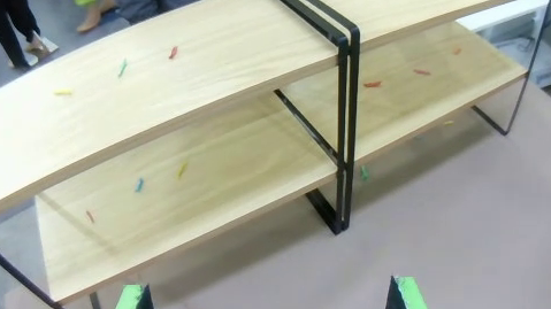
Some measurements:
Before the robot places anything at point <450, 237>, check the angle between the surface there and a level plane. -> 0 deg
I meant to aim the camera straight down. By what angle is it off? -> 40 deg
